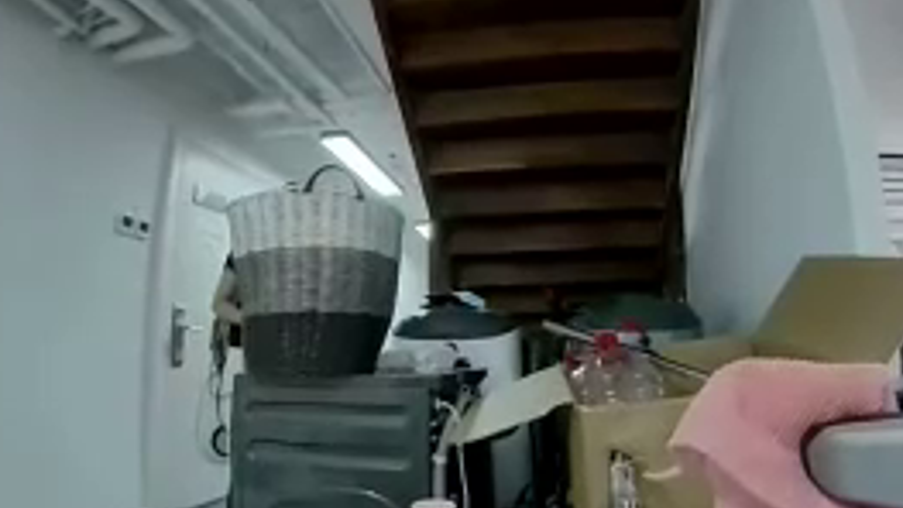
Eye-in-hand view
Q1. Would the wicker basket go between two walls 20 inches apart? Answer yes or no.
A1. Yes

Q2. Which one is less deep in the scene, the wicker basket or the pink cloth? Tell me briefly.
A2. Going with the pink cloth.

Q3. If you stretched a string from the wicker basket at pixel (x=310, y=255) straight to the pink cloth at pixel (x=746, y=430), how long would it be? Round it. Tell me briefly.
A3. I get 41 inches.

